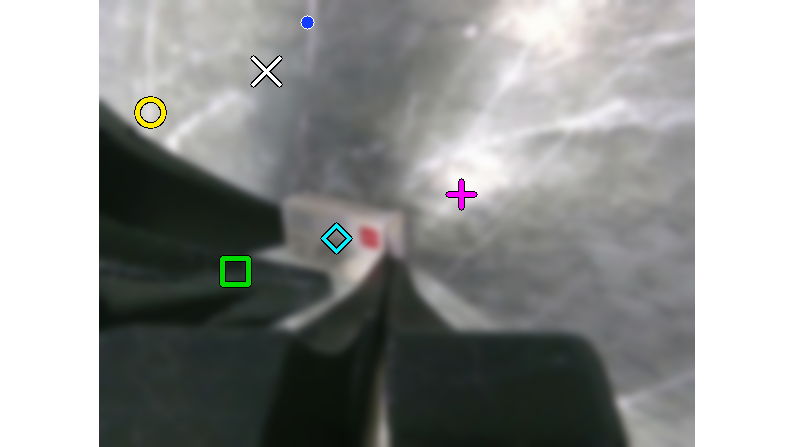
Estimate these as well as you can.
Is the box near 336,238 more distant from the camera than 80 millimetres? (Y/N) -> Y.
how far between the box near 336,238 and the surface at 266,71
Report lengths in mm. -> 86
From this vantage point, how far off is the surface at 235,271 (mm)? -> 122
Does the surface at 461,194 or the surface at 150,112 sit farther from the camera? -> surface at 150,112
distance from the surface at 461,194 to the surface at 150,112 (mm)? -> 219
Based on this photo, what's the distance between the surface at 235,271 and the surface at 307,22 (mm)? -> 103
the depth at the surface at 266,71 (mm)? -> 170
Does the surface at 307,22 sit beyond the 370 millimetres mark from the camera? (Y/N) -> N.
